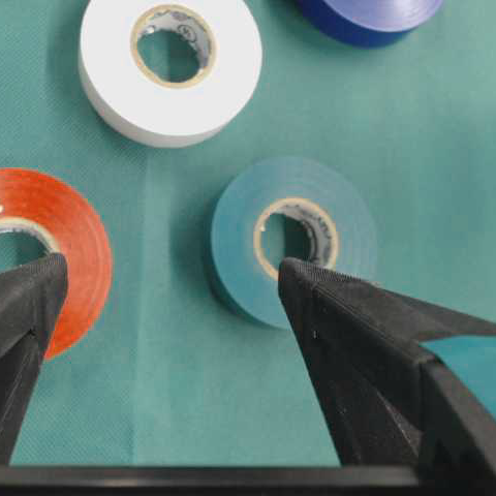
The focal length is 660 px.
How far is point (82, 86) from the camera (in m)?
0.28
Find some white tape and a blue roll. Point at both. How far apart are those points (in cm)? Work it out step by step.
White tape: at (157, 113), depth ≈ 26.7 cm
Blue roll: at (298, 188), depth ≈ 27.4 cm
Offset in the image plane ≈ 6.6 cm
Depth offset = 27.4 - 26.7 = 0.7 cm
Straight-line distance = sqrt(offset in the image plane^2 + depth offset^2) = sqrt(6.6^2 + 0.7^2) = 6.6 cm
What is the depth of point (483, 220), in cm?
31.3
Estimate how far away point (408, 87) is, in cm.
31.5
